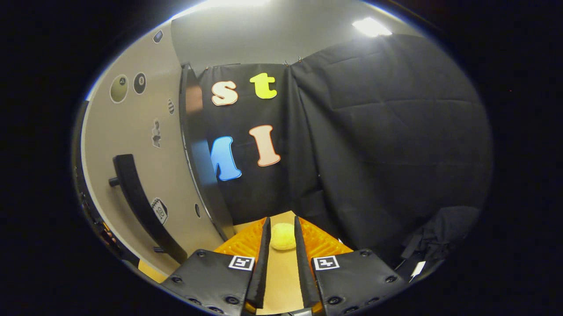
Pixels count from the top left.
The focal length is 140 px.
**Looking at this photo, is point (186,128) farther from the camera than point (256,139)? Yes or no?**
No

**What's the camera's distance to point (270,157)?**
0.972 m

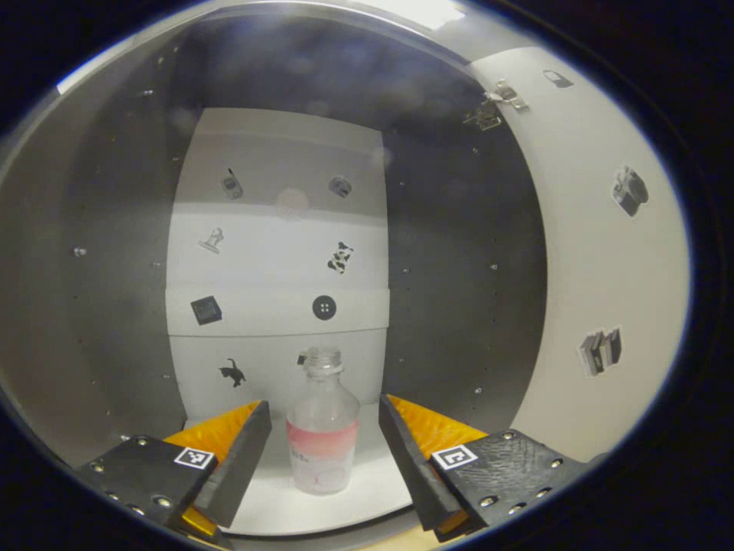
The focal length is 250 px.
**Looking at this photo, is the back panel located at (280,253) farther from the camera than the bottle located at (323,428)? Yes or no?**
Yes

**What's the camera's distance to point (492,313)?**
0.252 m

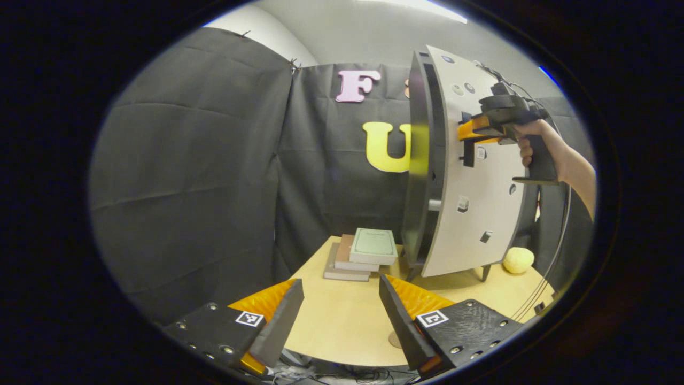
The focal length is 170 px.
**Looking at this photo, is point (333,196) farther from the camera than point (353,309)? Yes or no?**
Yes

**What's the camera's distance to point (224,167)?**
0.646 m

